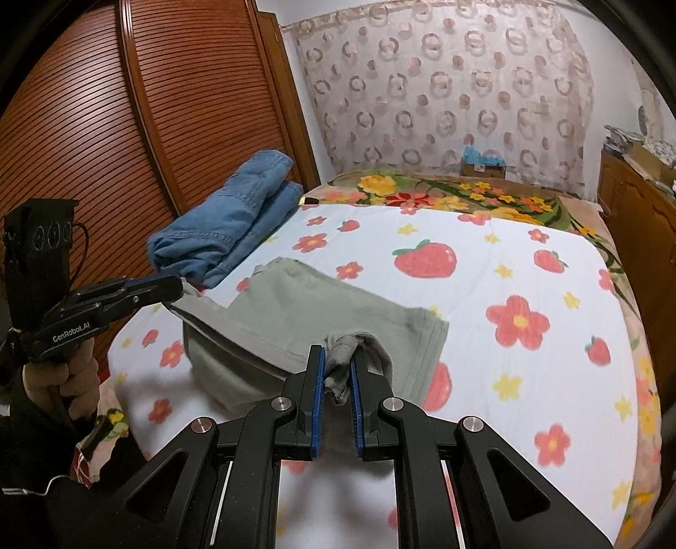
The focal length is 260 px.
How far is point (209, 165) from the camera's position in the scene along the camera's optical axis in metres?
0.89

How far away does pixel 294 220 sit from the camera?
481 mm

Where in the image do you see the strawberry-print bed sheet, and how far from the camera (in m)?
[528,270], 0.252 m

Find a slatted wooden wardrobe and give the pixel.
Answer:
(127, 127)

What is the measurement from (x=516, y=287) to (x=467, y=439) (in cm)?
24.4

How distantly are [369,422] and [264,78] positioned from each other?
1.46m

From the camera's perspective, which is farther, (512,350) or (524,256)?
(524,256)

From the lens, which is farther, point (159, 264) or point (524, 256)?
point (159, 264)

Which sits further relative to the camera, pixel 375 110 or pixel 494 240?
pixel 375 110

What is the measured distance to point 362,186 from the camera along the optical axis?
4.155ft

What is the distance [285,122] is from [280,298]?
137.6 cm

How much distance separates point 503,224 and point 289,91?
60.19 inches

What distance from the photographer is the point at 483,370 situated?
0.19 meters

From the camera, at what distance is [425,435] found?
0.06 metres

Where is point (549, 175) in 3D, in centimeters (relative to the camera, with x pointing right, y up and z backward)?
(147.4, 81.9, -126.0)

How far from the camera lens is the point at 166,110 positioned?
0.66 meters

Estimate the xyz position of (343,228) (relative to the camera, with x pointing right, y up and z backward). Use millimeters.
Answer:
(18, 104, -410)

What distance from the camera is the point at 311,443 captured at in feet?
0.23

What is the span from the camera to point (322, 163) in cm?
211.5
